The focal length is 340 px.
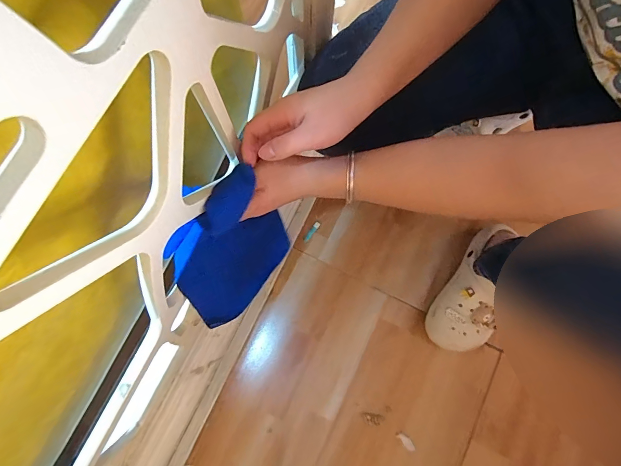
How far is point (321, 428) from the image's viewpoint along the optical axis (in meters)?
0.585

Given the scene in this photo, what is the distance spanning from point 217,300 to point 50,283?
0.791ft

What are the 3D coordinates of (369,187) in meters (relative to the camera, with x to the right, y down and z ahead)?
(0.064, -0.049, 0.366)

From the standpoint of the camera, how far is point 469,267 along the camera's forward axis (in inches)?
23.06

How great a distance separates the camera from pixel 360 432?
1.912ft

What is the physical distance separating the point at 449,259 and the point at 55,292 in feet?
2.001

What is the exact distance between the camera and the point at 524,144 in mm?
313

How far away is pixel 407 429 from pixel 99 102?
63.7cm

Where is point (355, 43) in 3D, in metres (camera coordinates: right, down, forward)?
(0.055, -0.231, 0.413)

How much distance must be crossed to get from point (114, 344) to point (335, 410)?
14.55 inches

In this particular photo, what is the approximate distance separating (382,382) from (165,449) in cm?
38.7

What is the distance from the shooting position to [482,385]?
604 millimetres

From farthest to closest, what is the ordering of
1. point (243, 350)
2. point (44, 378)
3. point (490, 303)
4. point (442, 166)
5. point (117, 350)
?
point (243, 350), point (490, 303), point (117, 350), point (44, 378), point (442, 166)

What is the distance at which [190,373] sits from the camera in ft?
1.875

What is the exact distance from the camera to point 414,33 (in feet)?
1.059

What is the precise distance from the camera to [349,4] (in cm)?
76.6

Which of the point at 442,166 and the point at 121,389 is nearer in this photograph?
the point at 442,166

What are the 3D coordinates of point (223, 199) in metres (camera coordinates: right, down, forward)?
(-0.095, -0.036, 0.369)

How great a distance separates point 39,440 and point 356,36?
24.42 inches

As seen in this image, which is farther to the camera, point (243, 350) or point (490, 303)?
point (243, 350)

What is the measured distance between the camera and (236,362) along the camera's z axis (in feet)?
2.013

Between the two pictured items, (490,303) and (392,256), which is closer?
(490,303)

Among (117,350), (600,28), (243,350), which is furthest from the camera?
(243,350)
